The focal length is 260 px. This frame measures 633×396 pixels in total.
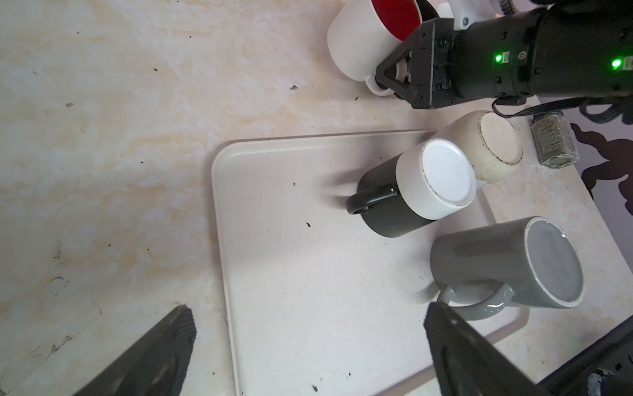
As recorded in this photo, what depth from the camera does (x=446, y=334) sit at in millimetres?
92

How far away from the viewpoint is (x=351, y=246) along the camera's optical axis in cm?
30.6

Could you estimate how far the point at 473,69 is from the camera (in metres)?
0.20

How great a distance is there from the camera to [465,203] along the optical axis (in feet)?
0.81

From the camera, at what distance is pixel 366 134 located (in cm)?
34.8

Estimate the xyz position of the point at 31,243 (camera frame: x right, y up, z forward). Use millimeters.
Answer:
(-235, -35, 207)

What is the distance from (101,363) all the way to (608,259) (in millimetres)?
740

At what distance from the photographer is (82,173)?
0.23m

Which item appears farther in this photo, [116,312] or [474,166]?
[474,166]

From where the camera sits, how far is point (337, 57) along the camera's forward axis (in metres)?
0.31

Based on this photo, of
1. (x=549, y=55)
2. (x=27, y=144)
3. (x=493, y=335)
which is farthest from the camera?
(x=493, y=335)

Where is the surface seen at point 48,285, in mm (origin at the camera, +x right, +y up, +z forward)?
(-216, -65, 205)

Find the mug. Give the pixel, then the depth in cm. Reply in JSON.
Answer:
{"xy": [358, 36], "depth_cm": 27.5}

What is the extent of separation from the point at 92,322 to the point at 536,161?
0.68m

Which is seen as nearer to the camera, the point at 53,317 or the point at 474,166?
the point at 53,317

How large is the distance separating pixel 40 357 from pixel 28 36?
0.936 feet

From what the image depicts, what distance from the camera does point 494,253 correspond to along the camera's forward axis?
0.27 meters

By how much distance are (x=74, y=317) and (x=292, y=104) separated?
0.955 ft
